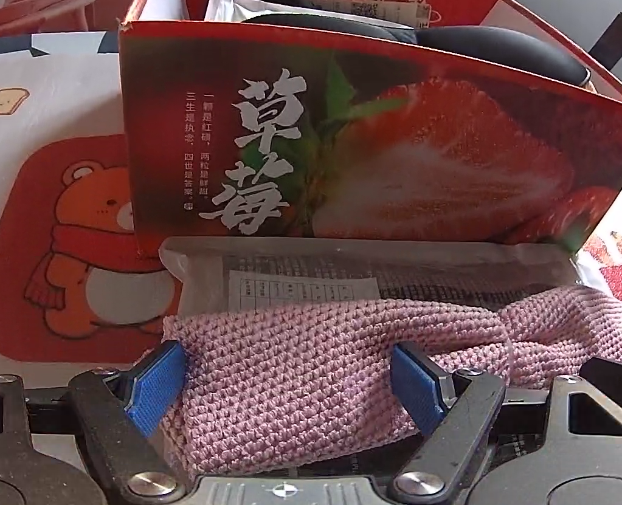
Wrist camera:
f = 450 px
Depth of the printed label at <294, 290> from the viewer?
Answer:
0.208m.
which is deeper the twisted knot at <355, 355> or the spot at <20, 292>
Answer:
The spot at <20, 292>.
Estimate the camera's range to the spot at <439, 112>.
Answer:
0.193m.
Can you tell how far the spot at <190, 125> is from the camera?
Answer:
0.178m.
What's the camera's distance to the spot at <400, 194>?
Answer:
0.227m.
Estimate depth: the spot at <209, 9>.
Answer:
0.227m.
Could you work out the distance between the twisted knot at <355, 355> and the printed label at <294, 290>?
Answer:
0.060m.
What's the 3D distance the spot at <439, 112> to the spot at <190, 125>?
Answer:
0.110m.
